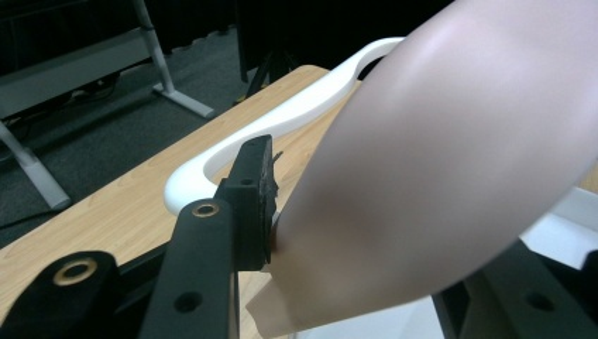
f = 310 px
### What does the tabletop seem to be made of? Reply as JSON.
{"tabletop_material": "wood or wood-look laminate"}

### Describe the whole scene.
A black gripper reaches in from the bottom of the view, with a large, smooth, pale pinkish object between its jaws. Behind it are a light wood-look tabletop and a white, rounded, frame-like object. In the background are a dark carpeted floor, grey metal furniture legs and a black backdrop.

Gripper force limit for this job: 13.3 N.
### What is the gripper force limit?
The gripper force limit is 13.3 N.

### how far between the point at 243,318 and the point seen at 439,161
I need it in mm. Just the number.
279

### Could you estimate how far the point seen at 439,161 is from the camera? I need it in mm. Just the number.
52

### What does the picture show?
A black robot gripper is close to a smooth, pale pinkish object above a wooden-looking table.

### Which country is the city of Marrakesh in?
Marrakesh is in Morocco.

